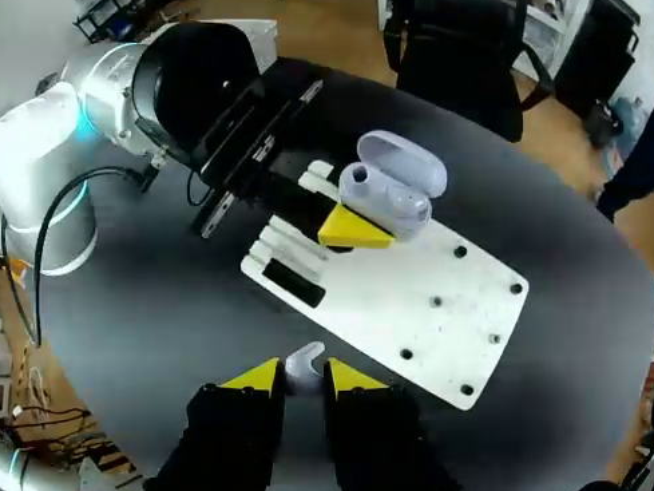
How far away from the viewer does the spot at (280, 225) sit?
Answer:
313 millimeters.
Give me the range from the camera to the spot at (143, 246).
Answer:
333 millimeters.
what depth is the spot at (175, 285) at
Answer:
311 millimeters.
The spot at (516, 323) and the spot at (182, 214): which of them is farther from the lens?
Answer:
The spot at (182, 214).
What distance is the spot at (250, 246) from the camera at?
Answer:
315 millimeters.
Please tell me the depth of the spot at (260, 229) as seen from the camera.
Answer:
322 millimeters.
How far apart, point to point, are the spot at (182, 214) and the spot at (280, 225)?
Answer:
142 millimeters.
